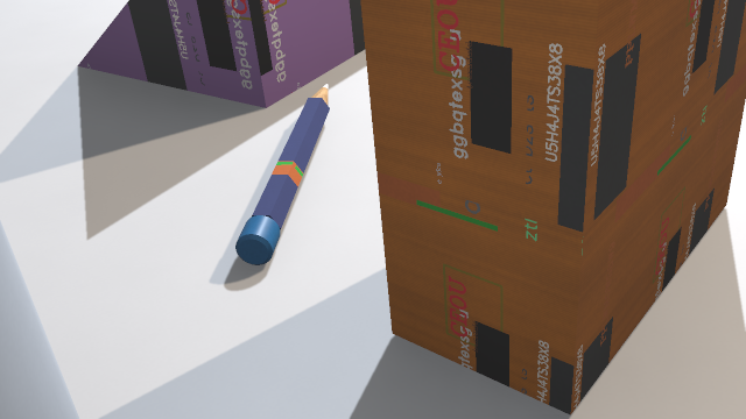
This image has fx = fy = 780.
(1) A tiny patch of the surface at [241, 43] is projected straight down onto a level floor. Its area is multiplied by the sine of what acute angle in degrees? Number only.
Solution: 0
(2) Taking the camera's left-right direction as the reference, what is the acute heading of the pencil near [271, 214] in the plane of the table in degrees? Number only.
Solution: 83
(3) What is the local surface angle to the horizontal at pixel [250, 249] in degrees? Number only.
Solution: 90
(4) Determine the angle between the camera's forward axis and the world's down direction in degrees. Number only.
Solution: 58
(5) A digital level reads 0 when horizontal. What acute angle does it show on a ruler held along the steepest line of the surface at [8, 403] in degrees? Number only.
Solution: 90
